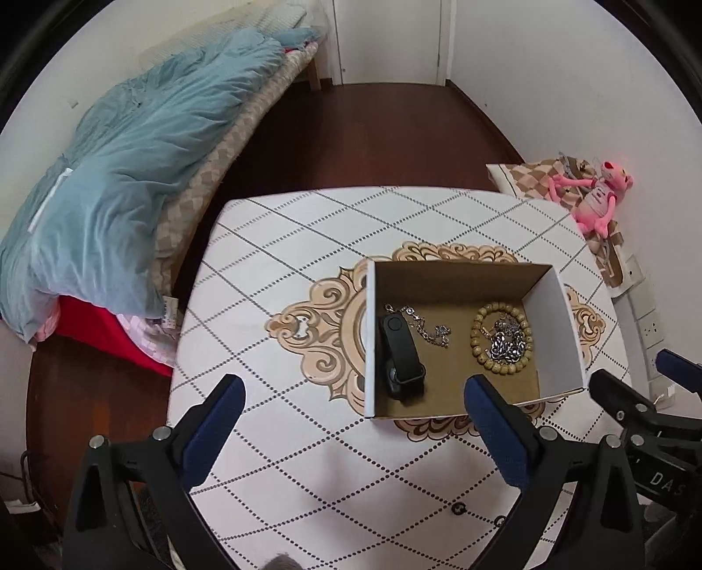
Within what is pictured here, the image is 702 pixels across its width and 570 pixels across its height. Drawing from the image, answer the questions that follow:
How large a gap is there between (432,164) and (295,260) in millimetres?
1034

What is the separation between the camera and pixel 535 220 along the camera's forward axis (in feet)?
1.030

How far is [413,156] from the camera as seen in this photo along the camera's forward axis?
1.100 meters

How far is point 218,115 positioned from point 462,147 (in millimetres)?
1169

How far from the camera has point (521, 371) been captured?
0.728ft

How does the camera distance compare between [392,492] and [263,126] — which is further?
[263,126]

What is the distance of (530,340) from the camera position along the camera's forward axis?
22.9 cm

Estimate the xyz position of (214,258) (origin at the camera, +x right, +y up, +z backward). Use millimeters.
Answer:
(-179, 50, -312)

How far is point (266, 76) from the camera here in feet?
2.143

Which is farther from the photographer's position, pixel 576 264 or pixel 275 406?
pixel 576 264

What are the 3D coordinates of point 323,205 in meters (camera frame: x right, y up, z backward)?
(-0.040, 0.123, -0.342)

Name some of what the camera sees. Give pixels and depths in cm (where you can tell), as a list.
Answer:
- wooden bead bracelet (481, 351)
- open cardboard box (566, 325): 17.8 cm
- chunky silver chain (507, 340)
- thin silver chain (418, 324)
- black wristband (402, 355): 19.2 cm
- blue duvet (114, 176)

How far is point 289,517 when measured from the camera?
17.5cm

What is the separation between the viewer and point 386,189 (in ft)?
1.150

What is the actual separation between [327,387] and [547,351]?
213mm

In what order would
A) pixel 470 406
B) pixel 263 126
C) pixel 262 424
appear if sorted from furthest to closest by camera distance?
pixel 263 126
pixel 262 424
pixel 470 406

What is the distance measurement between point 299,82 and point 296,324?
224.0 centimetres

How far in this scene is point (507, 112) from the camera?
96.8 cm
